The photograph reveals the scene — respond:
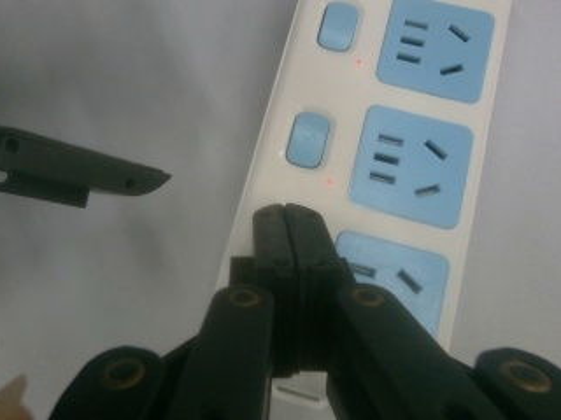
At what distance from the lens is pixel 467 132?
125 millimetres

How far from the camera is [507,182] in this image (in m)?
0.153

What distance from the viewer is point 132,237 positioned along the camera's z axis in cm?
14.1

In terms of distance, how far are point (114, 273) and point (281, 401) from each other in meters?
0.076

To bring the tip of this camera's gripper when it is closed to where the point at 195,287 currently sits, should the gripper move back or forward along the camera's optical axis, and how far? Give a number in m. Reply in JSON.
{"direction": "forward", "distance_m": 0.027}

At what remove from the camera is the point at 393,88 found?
0.126 metres

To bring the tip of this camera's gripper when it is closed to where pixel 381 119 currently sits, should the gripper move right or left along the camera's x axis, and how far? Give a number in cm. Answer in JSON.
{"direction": "right", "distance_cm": 3.2}

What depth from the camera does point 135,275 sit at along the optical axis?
13.9cm

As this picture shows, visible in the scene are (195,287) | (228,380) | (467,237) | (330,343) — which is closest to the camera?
(228,380)

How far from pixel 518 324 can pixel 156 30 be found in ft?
0.596

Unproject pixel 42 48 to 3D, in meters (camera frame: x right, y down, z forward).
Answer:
(-0.101, -0.069, 0.152)

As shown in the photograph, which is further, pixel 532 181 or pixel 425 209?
pixel 532 181

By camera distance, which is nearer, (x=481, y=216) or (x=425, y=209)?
(x=425, y=209)

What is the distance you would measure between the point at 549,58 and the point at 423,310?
0.406 feet

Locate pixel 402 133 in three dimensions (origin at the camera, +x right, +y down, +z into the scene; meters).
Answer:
(0.038, -0.024, 0.124)

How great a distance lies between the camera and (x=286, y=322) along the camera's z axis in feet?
0.252

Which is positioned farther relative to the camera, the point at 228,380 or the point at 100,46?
the point at 100,46

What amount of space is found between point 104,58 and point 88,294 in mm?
97

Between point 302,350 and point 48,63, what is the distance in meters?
0.154

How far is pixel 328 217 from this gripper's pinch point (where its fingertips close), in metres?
0.017

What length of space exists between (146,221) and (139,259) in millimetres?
15

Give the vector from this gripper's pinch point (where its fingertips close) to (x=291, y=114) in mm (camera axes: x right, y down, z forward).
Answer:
(4, -39, 11)

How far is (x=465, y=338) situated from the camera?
0.466 ft

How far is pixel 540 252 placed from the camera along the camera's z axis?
0.149 meters

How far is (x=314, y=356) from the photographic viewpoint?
8.0cm

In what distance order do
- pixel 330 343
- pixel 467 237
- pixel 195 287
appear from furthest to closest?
pixel 195 287
pixel 467 237
pixel 330 343

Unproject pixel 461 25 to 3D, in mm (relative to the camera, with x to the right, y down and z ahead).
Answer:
(60, -62, 132)
